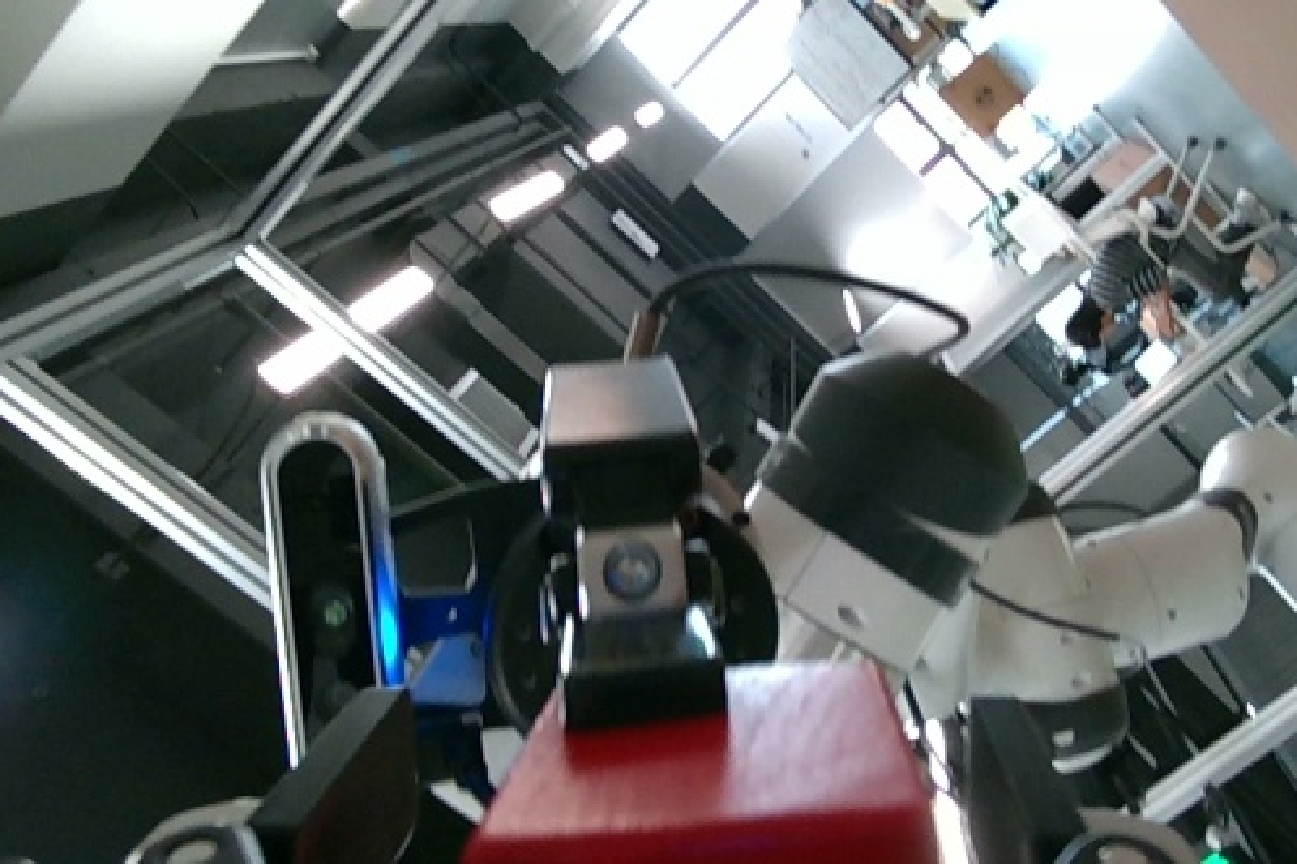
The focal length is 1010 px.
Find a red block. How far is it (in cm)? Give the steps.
Pixel: (750, 844)
Edge pixels: (484, 822), (930, 822)
Size in the image = 930 − 484 = 446 px
Actual size ≈ 5.3 cm
Distance from the camera = focal length × actual size / size in the image = 1010 × 5.3 / 446 = 12.0 cm
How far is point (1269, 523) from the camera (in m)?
0.81
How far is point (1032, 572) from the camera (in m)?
0.63
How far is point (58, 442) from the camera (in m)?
1.22
